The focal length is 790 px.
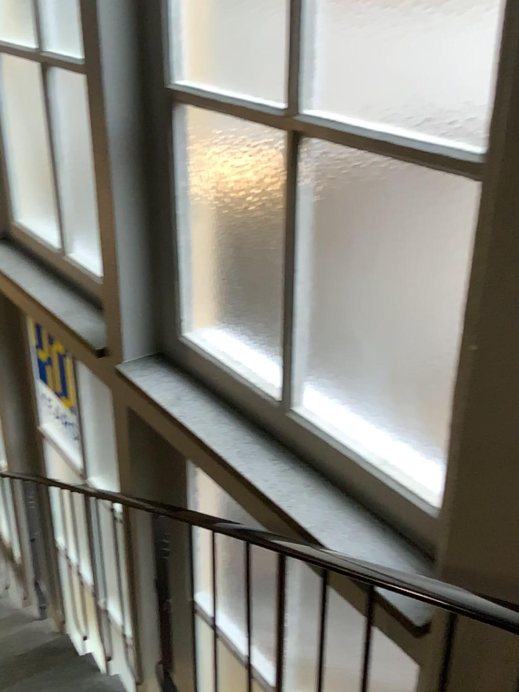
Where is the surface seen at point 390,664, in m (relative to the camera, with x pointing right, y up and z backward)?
(0.36, -0.87, -2.21)

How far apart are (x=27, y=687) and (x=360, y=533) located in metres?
1.98

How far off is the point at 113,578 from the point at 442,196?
2349 millimetres

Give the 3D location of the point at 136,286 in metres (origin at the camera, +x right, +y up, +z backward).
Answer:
(-0.45, 0.22, -2.86)

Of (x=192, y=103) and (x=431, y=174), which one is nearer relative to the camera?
(x=431, y=174)

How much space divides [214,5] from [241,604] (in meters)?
2.20

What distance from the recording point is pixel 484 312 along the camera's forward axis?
1.39 meters

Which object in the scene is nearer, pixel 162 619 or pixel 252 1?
pixel 252 1

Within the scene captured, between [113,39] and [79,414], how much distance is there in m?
2.13

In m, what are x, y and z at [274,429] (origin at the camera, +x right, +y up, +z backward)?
(0.05, -0.25, -2.45)

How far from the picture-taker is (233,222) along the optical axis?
110 inches

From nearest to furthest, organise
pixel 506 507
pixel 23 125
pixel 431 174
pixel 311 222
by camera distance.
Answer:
pixel 506 507
pixel 431 174
pixel 311 222
pixel 23 125

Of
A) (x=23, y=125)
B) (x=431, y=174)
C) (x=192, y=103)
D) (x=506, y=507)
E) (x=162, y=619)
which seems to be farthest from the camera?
(x=23, y=125)

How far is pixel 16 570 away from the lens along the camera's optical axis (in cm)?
461

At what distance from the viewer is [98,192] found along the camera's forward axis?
2754 millimetres

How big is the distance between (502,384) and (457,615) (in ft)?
1.75

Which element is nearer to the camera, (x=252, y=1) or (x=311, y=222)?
(x=311, y=222)

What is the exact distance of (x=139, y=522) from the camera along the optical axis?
132 inches

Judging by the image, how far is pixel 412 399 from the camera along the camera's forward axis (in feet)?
6.55

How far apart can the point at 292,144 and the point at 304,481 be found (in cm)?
95

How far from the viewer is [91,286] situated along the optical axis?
355 cm

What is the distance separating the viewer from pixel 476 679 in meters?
1.67

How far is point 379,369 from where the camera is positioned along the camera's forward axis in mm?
2052
